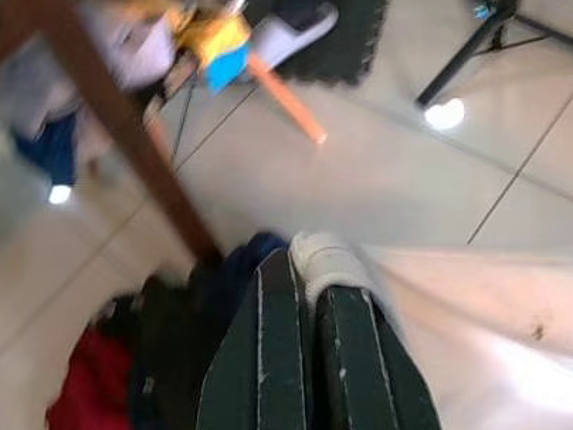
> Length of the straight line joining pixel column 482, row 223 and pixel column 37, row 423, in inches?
Roughly 31.0 in in a straight line.
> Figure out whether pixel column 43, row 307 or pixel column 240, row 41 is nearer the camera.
Pixel column 240, row 41 is in front.
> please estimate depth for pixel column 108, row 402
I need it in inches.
Roughly 34.3 in from the viewpoint.
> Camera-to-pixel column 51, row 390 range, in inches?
36.4 in, roughly.
